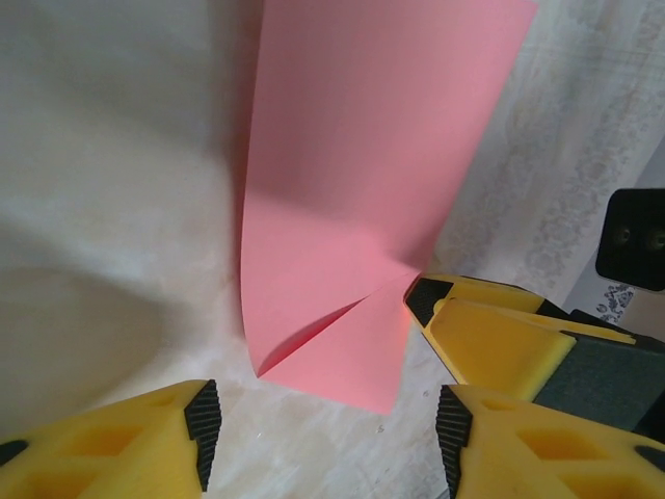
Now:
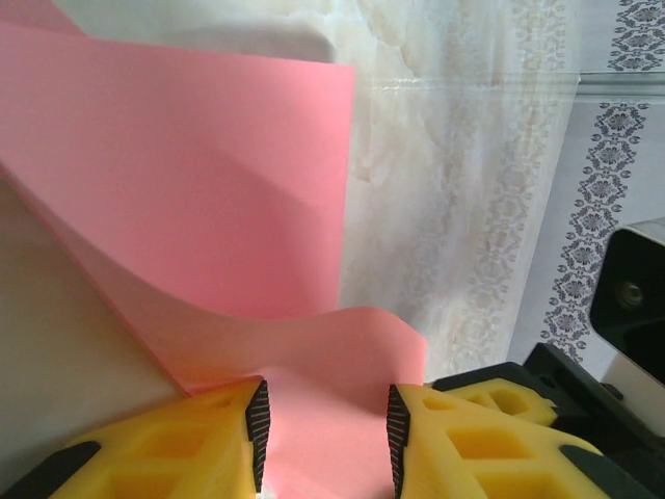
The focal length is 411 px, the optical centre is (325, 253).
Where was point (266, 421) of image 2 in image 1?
on the gripper
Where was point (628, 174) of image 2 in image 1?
out of view
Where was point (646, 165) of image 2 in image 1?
out of view
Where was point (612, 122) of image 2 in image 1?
out of view
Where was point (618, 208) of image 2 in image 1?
out of view
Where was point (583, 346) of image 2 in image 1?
hidden
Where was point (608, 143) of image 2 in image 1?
out of view
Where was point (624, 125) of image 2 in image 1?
out of view
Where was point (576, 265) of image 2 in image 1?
hidden
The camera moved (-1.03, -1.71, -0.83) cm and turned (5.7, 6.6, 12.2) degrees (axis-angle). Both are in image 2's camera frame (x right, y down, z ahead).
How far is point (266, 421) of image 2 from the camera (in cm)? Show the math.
Same point in image 1: it moves with the camera, so can't triangulate
Estimated depth ≈ 9.3 cm
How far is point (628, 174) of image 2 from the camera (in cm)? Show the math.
Same point in image 1: out of view, so can't triangulate
Estimated depth ≈ 67.9 cm
